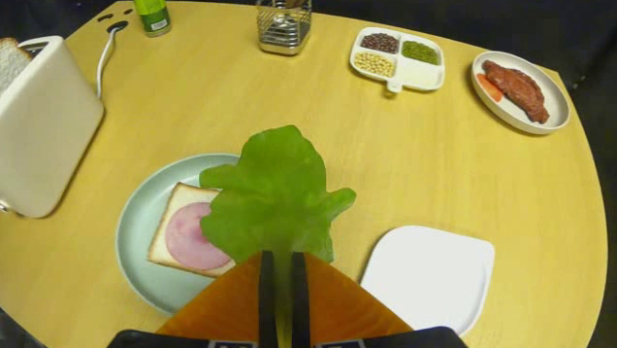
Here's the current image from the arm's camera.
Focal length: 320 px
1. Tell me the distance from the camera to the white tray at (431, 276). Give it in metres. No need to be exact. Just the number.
0.30
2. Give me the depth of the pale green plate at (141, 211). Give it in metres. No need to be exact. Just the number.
0.32
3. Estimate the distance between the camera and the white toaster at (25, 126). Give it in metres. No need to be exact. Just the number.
0.25
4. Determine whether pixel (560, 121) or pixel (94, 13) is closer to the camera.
pixel (560, 121)
